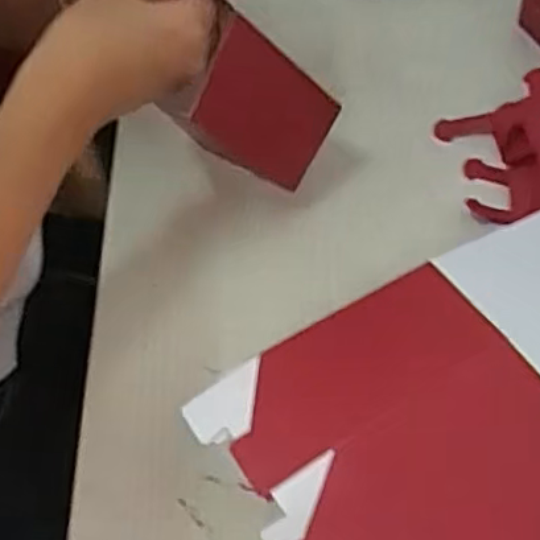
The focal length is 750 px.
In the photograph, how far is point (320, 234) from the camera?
0.538 m

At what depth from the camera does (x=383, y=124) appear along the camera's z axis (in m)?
0.569

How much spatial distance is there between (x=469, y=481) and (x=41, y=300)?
390 mm

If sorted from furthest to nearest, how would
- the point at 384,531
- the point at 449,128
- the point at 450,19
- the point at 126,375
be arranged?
1. the point at 450,19
2. the point at 449,128
3. the point at 126,375
4. the point at 384,531

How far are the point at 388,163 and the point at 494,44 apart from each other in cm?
22.1

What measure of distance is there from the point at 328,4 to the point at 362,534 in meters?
0.539

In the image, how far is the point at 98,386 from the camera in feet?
1.488

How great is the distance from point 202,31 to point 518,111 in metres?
0.266

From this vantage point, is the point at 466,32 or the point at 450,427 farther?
the point at 466,32

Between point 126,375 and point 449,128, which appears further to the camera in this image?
point 449,128

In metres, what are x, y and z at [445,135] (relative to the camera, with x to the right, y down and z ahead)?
(0.132, -0.101, 0.570)

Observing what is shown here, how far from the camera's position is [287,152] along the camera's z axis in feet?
1.602

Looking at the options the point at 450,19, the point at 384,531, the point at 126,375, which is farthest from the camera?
the point at 450,19

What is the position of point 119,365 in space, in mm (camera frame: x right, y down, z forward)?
(-91, 58, 462)

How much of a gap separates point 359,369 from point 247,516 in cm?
9.8

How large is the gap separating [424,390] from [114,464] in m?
0.176

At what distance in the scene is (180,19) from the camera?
1.347ft

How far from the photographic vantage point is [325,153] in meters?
0.559

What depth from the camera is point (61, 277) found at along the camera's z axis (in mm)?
626

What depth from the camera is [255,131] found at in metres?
0.477

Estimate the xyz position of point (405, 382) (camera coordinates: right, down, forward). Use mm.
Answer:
(64, 53, 349)

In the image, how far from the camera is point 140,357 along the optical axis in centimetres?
46.6
